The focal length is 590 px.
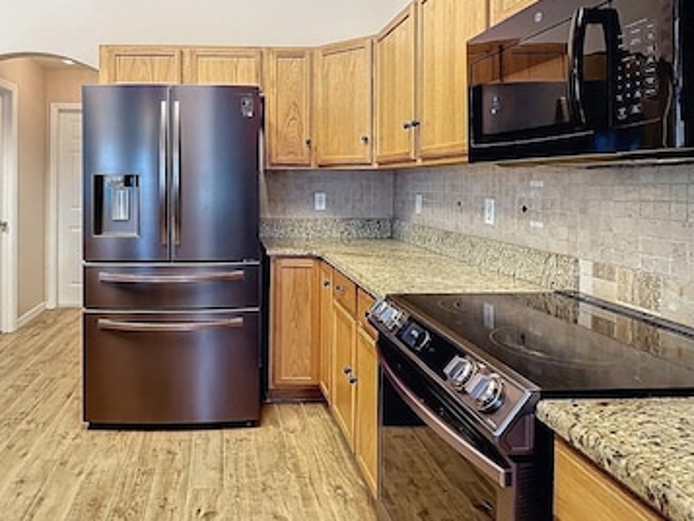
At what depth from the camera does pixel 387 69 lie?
3.10 m

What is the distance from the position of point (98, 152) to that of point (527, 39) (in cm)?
217

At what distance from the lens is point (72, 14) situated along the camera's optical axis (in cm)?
358

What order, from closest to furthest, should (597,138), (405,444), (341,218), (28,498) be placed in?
1. (597,138)
2. (405,444)
3. (28,498)
4. (341,218)

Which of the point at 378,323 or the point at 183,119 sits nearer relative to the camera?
the point at 378,323

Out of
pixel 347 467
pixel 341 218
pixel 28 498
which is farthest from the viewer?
pixel 341 218

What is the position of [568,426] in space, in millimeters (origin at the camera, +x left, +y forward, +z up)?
(-340, 1066, -256)

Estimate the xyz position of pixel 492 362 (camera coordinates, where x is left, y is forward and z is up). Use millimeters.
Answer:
(-281, 1308, -197)

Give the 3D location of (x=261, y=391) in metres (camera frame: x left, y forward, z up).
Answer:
(0.51, 3.49, -0.74)

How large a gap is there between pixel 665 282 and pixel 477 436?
838 millimetres

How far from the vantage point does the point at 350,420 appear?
274cm

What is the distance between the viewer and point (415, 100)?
2.66 m

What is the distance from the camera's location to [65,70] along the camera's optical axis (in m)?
5.42

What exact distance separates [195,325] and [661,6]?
2525mm

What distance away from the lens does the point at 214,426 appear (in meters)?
3.21

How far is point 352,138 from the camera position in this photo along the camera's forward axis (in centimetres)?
349

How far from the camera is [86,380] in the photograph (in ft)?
9.92

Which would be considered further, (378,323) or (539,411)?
(378,323)

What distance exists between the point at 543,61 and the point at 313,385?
8.02ft

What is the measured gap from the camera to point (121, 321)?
3.02 meters

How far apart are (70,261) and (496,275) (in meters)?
4.60

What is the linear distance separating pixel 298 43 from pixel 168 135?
1421 millimetres

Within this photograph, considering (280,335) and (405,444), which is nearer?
(405,444)
